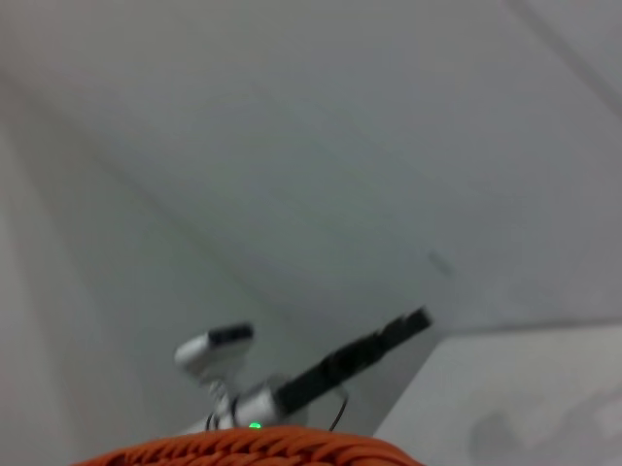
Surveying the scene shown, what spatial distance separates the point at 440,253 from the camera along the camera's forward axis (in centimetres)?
76.4

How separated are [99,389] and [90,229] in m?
0.315

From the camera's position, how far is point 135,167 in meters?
1.160

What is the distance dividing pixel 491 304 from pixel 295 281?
41.0 cm

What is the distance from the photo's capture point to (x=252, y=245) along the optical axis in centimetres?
109.0

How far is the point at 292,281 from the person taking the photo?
109.5cm

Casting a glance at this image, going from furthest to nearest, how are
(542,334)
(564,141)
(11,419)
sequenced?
(11,419)
(542,334)
(564,141)

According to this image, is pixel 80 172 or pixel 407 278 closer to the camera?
pixel 407 278

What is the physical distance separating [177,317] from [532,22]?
91.5 cm

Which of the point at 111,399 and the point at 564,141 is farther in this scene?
the point at 111,399

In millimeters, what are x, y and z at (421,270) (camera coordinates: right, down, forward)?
(144, 50, 819)

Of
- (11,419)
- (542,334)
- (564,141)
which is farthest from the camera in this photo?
(11,419)

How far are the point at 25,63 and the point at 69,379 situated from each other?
59.2cm

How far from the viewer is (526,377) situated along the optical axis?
71.4cm

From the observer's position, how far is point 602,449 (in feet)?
1.770

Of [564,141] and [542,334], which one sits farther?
[542,334]

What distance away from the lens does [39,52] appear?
41.39 inches

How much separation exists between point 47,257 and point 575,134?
0.956 meters

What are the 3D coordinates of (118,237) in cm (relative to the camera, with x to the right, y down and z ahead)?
(-40.4, 0.6, 119.8)

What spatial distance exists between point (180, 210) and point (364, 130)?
59.9 cm

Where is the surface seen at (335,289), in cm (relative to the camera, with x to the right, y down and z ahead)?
(3.1, 9.6, 101.4)

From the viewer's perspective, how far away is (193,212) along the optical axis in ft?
3.761

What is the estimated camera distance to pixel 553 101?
51.2cm
